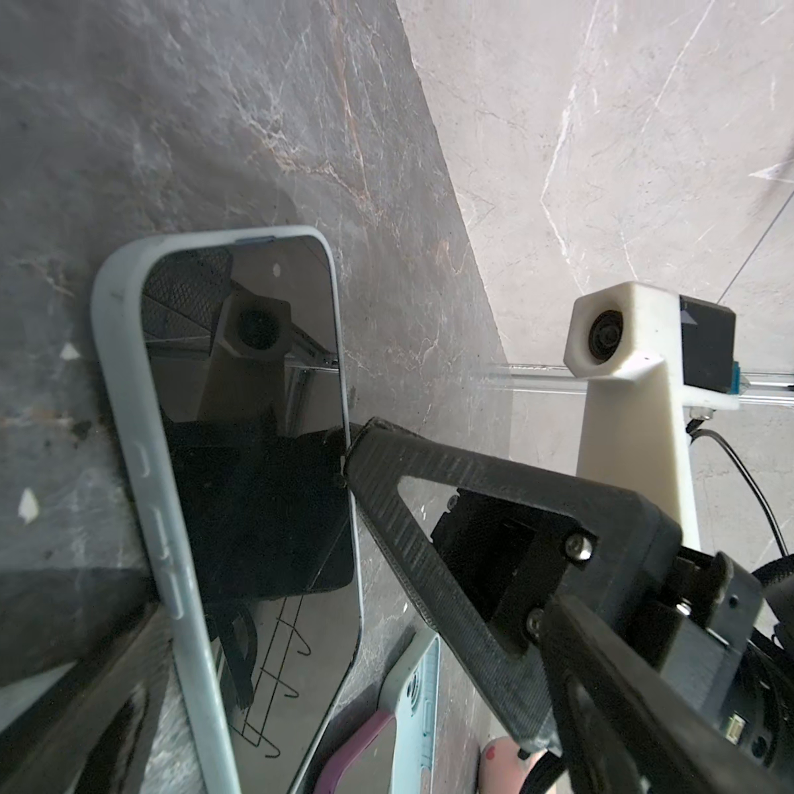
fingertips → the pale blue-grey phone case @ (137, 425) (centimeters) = 6
